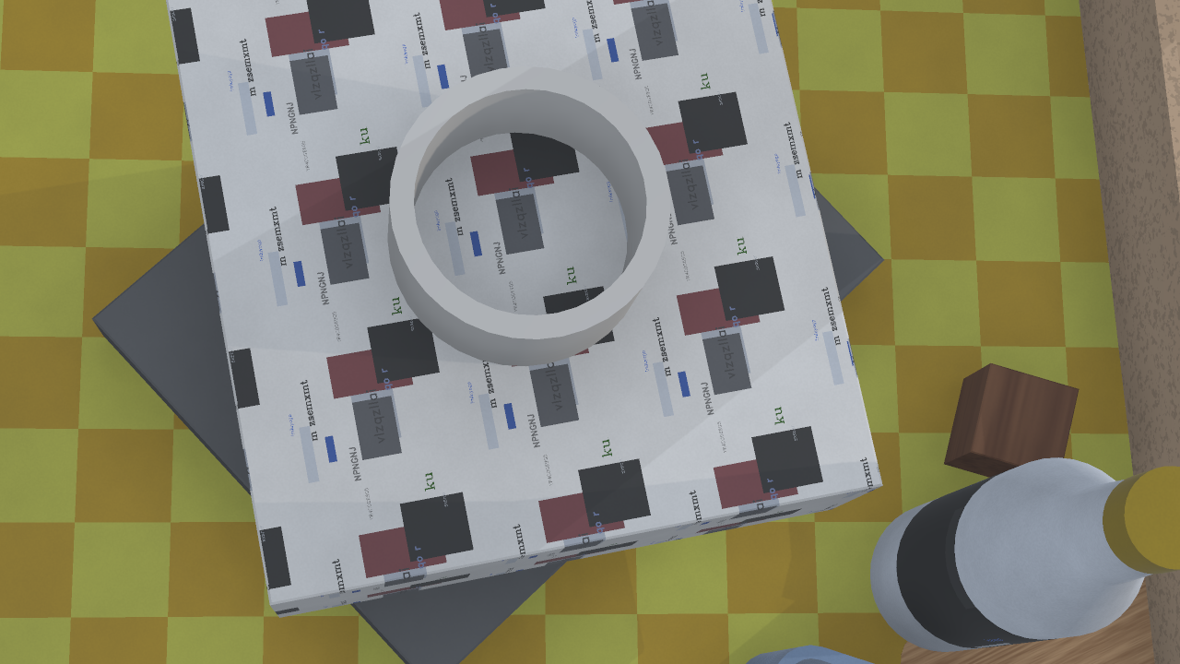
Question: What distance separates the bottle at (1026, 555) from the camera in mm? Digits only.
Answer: 625

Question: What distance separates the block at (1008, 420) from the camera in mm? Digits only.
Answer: 764

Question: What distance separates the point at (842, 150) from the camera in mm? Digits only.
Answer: 818

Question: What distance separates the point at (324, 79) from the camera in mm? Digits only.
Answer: 682

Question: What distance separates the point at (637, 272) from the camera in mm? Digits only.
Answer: 631

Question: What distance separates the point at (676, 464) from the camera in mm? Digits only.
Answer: 669

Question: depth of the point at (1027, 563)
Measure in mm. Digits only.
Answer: 625

